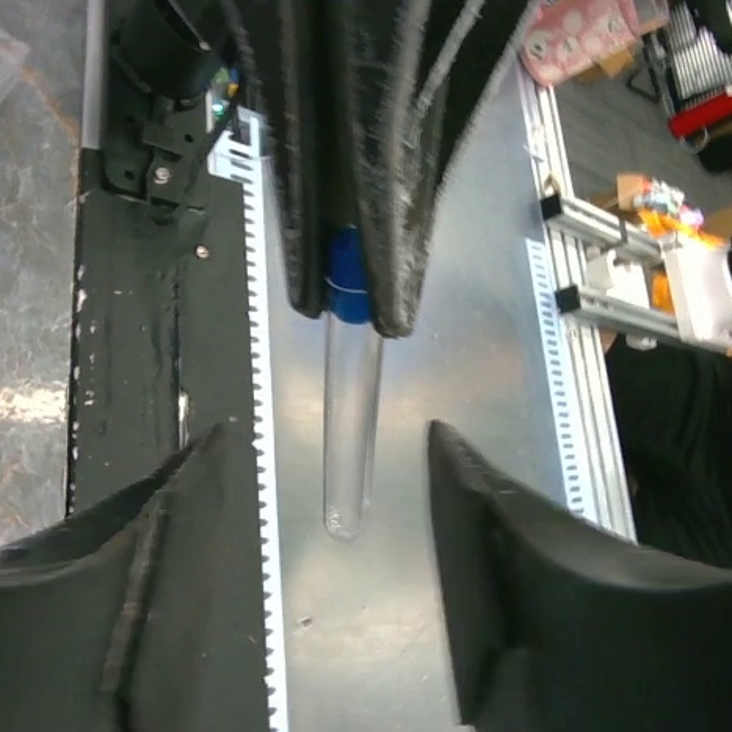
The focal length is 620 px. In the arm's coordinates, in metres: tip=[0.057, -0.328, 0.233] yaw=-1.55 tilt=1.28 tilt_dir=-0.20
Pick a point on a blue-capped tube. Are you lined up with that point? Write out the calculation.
Blue-capped tube: at (353, 347)
Where the gripper would land, going straight down: (326, 434)
Error right in the picture ≈ -0.014 m (measured parallel to the ground, though from here the point appears right of the landing spot)
Error up in the picture ≈ 0.011 m
Picture right, in the arm's axes = (cos(yaw), sin(yaw)) = (cos(-1.55), sin(-1.55)) = (0.021, -1.000)
Picture up, in the arm's axes = (-sin(yaw), cos(yaw)) = (1.000, 0.021)
Move = error right · picture right + error up · picture up = -0.014 · (0.021, -1.000) + 0.011 · (1.000, 0.021) = (0.011, 0.014) m
New position = tip + move = (0.057, -0.328) + (0.011, 0.014) = (0.068, -0.314) m
Distance to move = √(0.011² + 0.014²) = 0.018 m
Lined up (within 0.02 m)? 0.018 < 0.02, so yes
